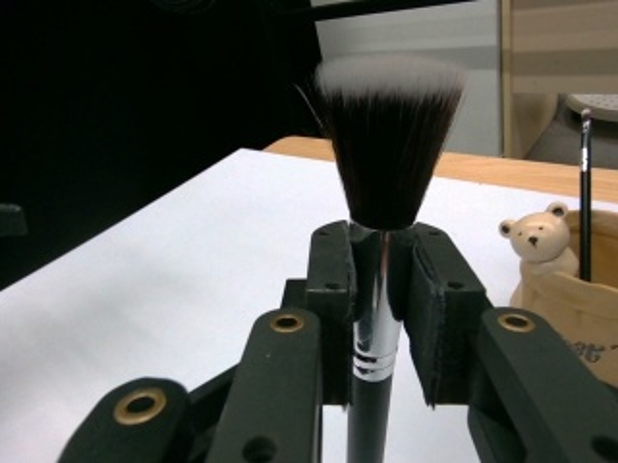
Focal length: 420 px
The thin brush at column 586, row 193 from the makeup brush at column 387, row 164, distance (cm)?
Roughly 21.1 centimetres.

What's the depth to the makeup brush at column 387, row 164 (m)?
It's 0.076 metres away.

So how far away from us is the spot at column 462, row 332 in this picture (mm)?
About 74 millimetres.

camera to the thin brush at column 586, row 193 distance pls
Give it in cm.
22.9 centimetres or so.

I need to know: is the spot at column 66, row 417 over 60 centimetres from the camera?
no

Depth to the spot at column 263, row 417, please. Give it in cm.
About 4.8 centimetres from the camera.

